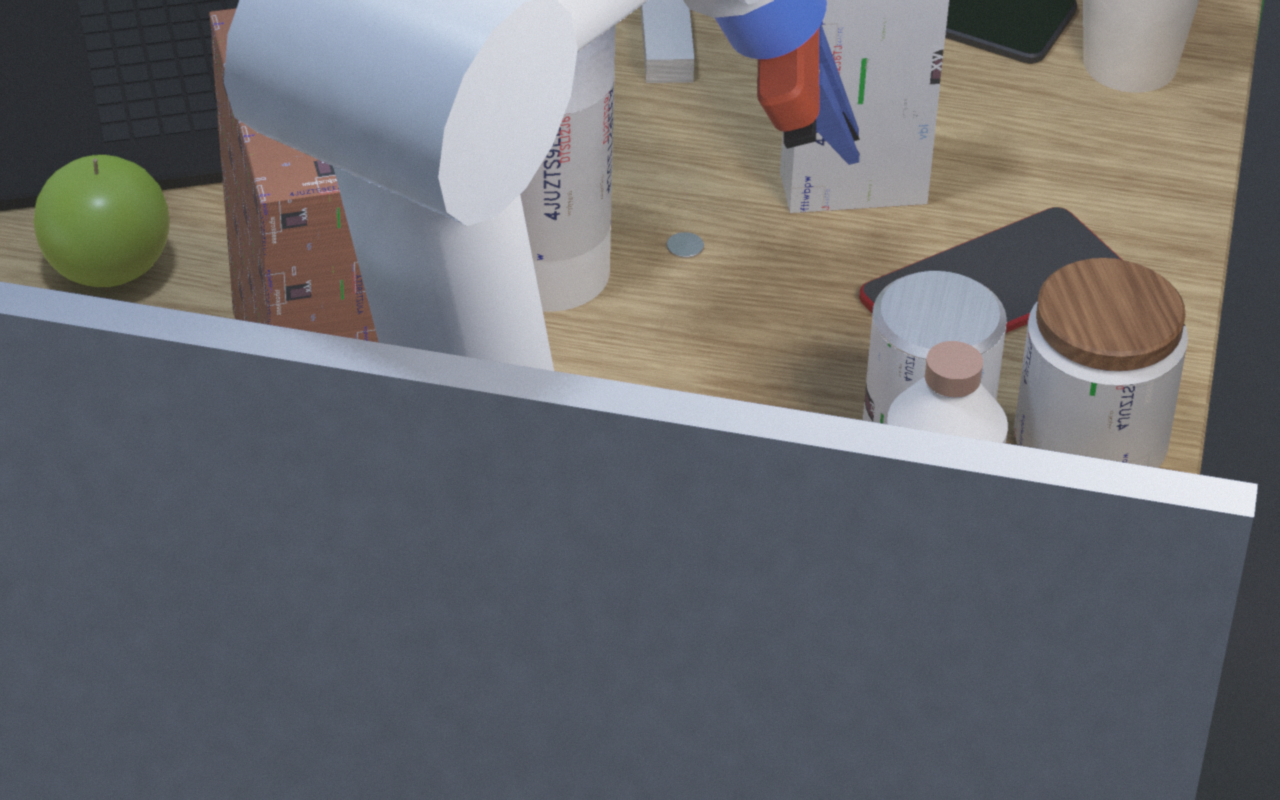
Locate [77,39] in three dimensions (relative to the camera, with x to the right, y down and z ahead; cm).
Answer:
(-36.4, -23.3, 221.0)

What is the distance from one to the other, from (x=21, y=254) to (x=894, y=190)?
1.761ft

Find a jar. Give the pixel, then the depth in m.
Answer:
(1103, 363), 1.878 m

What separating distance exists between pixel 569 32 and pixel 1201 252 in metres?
0.74

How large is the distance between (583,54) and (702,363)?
0.21m

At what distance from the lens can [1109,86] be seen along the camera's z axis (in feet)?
7.28

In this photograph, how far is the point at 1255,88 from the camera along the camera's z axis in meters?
3.67

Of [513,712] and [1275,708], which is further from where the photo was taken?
[1275,708]

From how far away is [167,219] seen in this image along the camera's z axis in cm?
203.5

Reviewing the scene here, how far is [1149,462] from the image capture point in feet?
6.36

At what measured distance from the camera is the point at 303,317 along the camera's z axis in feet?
6.00

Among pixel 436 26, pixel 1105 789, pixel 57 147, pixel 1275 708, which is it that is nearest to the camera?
pixel 436 26

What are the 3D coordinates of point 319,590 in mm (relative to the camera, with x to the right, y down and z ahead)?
(-150, 89, 1595)

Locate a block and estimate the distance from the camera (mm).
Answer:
(667,41), 2212 mm

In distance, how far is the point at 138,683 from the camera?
166.9 cm

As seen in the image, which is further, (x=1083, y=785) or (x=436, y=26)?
(x=1083, y=785)

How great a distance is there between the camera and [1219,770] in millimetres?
2966

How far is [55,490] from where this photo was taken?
62.46 inches

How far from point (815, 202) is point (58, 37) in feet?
1.67
